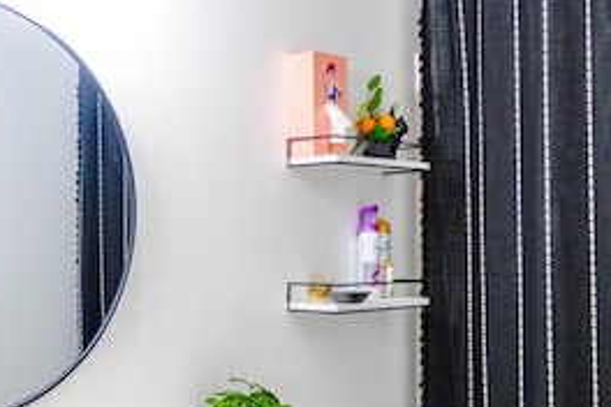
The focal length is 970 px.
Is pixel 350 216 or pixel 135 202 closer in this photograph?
pixel 135 202

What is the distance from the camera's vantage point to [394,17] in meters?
2.69

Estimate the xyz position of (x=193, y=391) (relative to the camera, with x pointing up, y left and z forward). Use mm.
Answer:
(-408, 243, 2065)

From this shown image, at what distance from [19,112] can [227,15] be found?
603 mm

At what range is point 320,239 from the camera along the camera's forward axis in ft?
7.94

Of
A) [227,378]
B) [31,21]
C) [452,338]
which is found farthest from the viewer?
[452,338]

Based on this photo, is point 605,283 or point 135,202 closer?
point 135,202

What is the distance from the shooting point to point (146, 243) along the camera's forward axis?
2.00 meters

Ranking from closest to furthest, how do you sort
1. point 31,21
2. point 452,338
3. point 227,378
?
point 31,21
point 227,378
point 452,338

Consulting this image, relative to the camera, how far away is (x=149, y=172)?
201 cm

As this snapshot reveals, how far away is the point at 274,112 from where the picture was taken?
2305 mm

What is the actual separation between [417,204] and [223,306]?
77 cm

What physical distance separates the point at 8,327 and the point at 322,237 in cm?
92

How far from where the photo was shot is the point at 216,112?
2.16 metres

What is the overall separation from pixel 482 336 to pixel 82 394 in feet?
3.63

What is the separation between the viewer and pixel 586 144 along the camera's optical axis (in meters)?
2.37

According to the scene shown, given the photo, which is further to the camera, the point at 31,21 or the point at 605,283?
the point at 605,283

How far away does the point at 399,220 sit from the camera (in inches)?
105

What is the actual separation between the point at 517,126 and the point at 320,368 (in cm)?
78

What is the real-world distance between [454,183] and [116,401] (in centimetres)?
112

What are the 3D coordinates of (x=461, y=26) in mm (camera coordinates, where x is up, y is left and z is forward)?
(462, -408, 2601)

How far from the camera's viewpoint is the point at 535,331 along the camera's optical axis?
7.91ft

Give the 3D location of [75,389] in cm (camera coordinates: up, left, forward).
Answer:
(-36, 45, 184)
